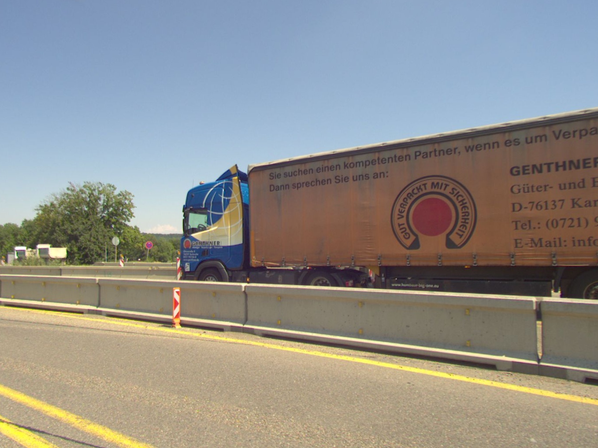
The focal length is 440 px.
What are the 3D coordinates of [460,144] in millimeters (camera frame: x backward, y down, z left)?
(-10095, -1671, -3466)

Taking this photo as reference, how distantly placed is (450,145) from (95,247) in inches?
2834

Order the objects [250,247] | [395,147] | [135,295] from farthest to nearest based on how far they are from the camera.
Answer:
[250,247] > [395,147] > [135,295]

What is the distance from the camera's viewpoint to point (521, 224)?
9.42 meters

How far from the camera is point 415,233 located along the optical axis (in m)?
10.4

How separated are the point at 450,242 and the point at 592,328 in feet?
17.5

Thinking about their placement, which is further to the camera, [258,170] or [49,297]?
[258,170]

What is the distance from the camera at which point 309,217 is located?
11776 millimetres

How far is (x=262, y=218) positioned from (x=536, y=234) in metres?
6.47

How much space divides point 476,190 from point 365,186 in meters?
2.46

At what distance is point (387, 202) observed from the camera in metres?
10.8

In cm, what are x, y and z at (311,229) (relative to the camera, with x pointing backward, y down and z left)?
(-1170, 13, -31)

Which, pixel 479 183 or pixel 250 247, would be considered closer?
pixel 479 183

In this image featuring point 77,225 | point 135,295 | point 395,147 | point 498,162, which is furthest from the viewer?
point 77,225

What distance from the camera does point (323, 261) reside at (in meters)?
11.5

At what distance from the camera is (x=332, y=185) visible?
1151 cm

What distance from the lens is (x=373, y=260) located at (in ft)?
35.5

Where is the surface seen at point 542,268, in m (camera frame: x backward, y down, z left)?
(-9.74, 0.91, -5.00)

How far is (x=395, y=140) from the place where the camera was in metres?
10.8

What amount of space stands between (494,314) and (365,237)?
19.2ft

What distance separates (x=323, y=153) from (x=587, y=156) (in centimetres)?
548

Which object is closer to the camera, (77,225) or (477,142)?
(477,142)

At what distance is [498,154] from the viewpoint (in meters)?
9.72
